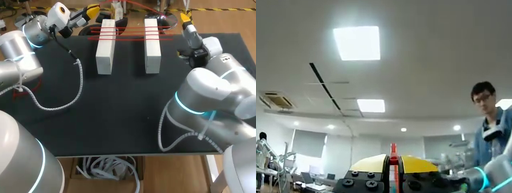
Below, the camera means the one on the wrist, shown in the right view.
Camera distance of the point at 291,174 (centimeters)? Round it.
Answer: around 227cm
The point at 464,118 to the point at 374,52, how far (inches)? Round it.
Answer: around 131in
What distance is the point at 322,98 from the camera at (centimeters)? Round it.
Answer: around 328cm
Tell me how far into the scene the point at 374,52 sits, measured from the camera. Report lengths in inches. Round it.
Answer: around 79in
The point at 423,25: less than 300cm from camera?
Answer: yes
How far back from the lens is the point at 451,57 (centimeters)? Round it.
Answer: around 202cm
